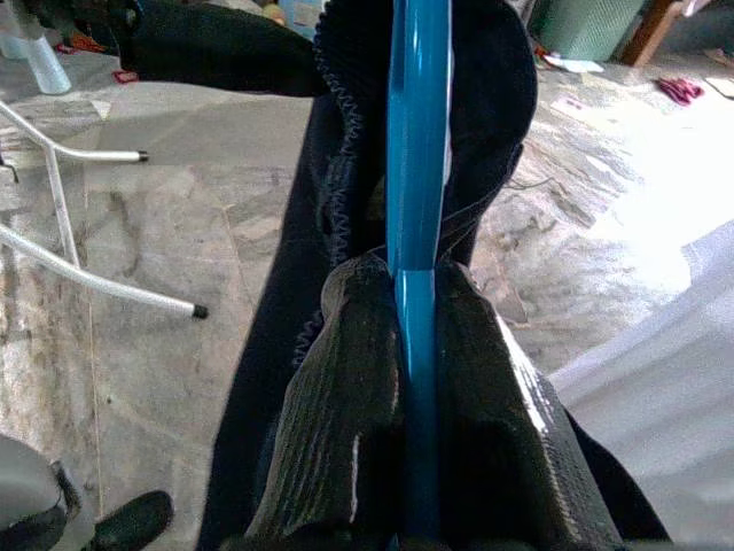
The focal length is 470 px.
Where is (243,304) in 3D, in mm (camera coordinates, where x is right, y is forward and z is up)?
(-268, 1025, -75)

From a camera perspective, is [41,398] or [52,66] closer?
[41,398]

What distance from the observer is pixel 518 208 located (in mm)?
1392

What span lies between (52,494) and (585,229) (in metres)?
1.374

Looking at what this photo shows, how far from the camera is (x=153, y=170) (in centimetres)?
125.4

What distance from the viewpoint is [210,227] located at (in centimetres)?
115.4

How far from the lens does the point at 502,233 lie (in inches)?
51.38

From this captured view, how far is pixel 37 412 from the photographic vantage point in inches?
32.33

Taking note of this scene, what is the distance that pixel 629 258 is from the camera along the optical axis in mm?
1323

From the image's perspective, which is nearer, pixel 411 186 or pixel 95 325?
pixel 411 186

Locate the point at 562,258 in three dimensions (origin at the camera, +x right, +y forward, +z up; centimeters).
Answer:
(53.9, 127.9, 3.2)

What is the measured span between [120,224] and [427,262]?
1204mm

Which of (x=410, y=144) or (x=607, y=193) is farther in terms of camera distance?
(x=607, y=193)

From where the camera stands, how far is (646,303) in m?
1.217

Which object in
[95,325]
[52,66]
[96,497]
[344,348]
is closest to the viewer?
[344,348]

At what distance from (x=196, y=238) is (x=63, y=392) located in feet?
1.414

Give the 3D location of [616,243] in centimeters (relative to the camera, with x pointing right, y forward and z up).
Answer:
(73.1, 135.9, 7.8)

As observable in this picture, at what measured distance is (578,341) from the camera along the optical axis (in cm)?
110.3

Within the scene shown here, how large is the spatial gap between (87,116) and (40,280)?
24.27 inches

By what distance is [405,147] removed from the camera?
0.075m

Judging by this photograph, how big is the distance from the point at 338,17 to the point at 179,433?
850mm

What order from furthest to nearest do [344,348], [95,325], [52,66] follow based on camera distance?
[52,66] → [95,325] → [344,348]

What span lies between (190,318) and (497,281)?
2.406ft
